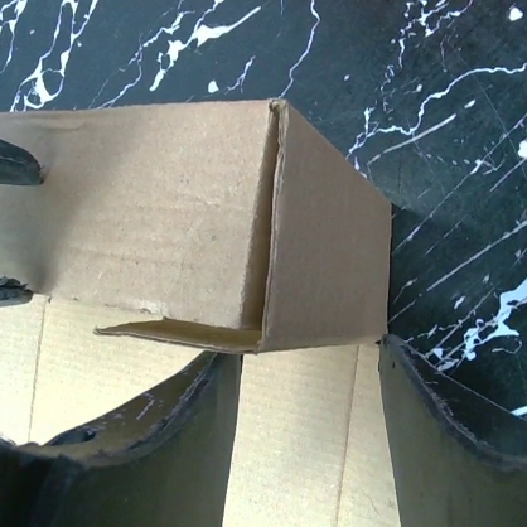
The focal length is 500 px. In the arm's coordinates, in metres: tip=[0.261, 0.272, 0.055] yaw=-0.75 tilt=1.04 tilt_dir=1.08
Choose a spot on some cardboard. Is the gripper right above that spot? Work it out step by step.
Cardboard: pixel (216, 217)
Going straight down, the gripper lands at: (356, 347)
Offset right in the picture ~ 0.000 m
Offset up in the picture ~ 0.029 m
Picture right, in the arm's axes = (cos(yaw), sin(yaw)) = (cos(-0.75), sin(-0.75)) = (0.732, -0.682)
Picture up, in the arm's axes = (-sin(yaw), cos(yaw)) = (0.682, 0.732)
Move = offset right * picture right + offset up * picture up = 0.000 * (0.732, -0.682) + 0.029 * (0.682, 0.732) = (0.020, 0.021) m
New position = tip + move = (0.261, 0.272) + (0.020, 0.021) = (0.281, 0.293) m
Distance to move = sqrt(0.020**2 + 0.021**2) = 0.029 m
Lined up (within 0.02 m)? 0.029 >= 0.02, so no
